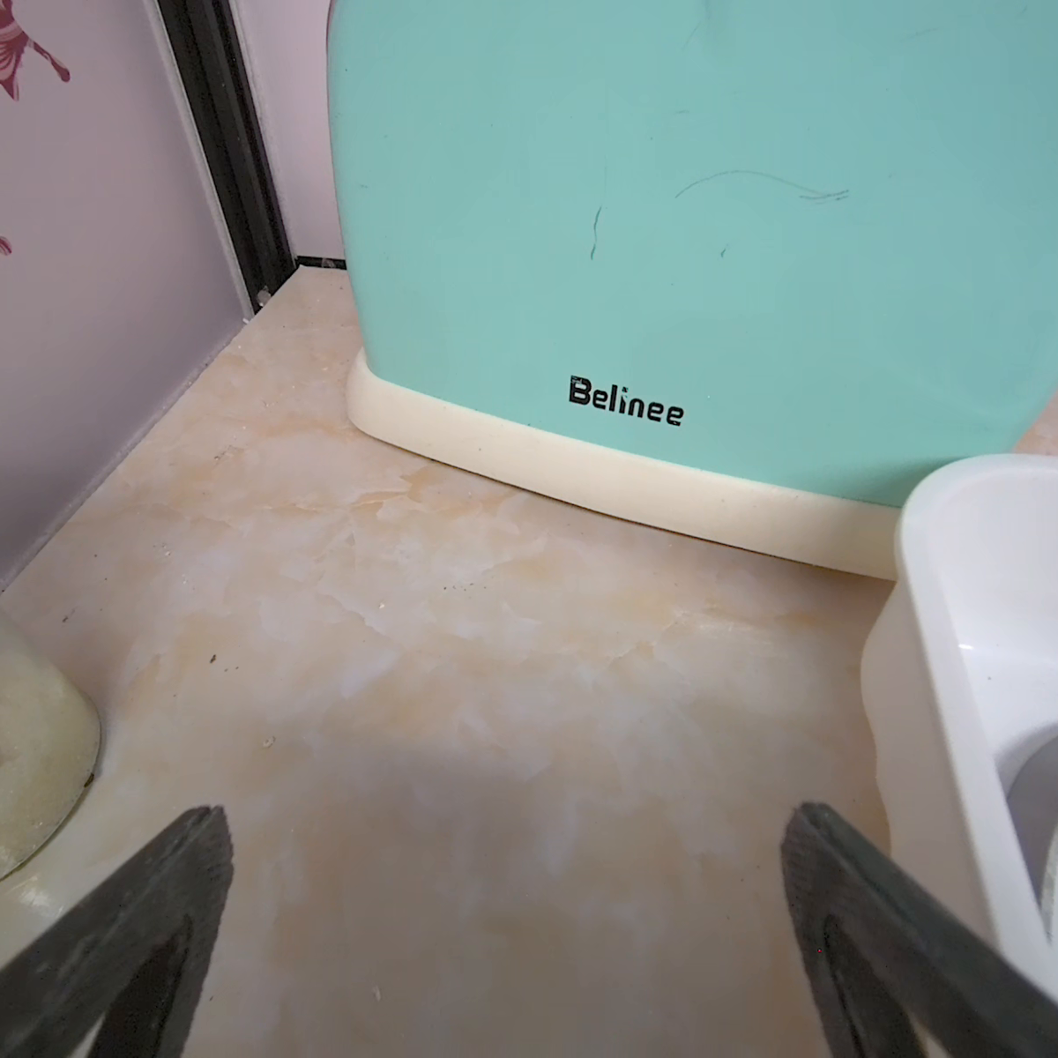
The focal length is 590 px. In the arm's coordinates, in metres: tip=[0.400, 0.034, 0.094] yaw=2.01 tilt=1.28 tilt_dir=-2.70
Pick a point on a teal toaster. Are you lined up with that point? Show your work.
Teal toaster: pixel (741, 248)
Where the gripper would land if it went straight down: (499, 965)
Error right in the image ≈ 0.070 m
Error up in the image ≈ 0.135 m
Image right, in the arm's axes = (cos(yaw), sin(yaw)) = (cos(2.01), sin(2.01)) = (-0.425, 0.905)
Image up, in the arm's axes = (-sin(yaw), cos(yaw)) = (-0.905, -0.425)
Move = error right × image right + error up × image up = 0.070 × (-0.425, 0.905) + 0.135 × (-0.905, -0.425) = (-0.152, 0.006) m
Goal = tip + move = (0.400, 0.034) + (-0.152, 0.006) = (0.248, 0.040) m
Distance to move = √((-0.152)² + 0.006²) = 0.152 m
Lined up (within 0.02 m)? 0.152 ≥ 0.02, so no
